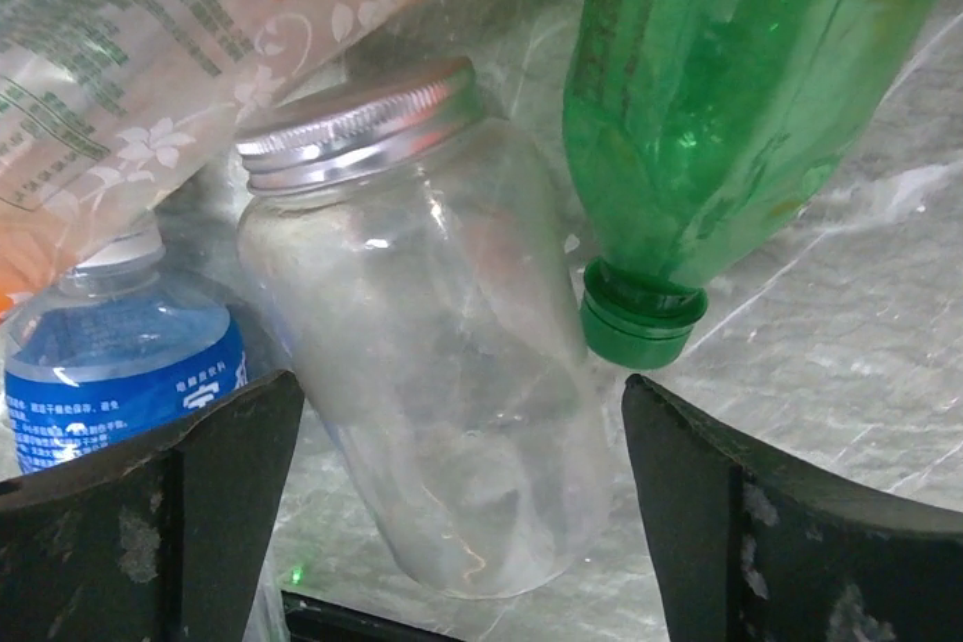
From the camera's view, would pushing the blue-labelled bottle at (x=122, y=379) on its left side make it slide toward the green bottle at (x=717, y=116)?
Yes.
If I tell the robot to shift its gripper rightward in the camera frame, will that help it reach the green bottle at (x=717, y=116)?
Yes.
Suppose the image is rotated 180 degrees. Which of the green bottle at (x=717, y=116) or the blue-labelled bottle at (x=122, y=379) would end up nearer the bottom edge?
The green bottle.
